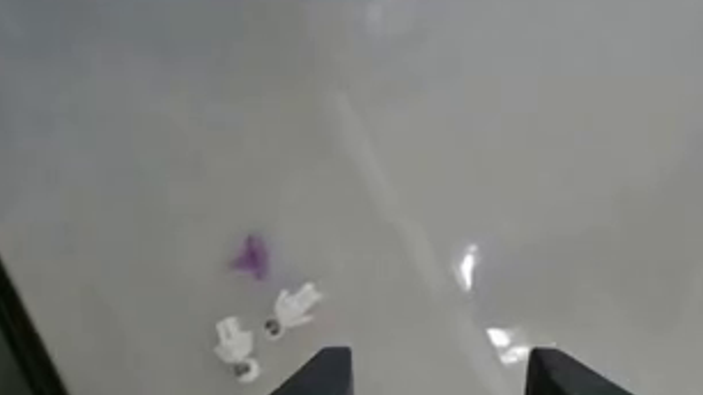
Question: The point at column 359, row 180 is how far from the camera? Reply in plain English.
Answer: That's 378 millimeters.

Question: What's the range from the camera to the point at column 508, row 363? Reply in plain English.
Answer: Depth: 350 millimeters.

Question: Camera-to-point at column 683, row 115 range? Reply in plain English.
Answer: Looks like 336 millimeters.

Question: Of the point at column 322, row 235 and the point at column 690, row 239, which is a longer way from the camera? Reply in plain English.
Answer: The farther one is the point at column 322, row 235.

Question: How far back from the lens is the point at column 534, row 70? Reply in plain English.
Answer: 358 millimeters.

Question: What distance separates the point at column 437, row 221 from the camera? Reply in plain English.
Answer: Its depth is about 365 millimeters.

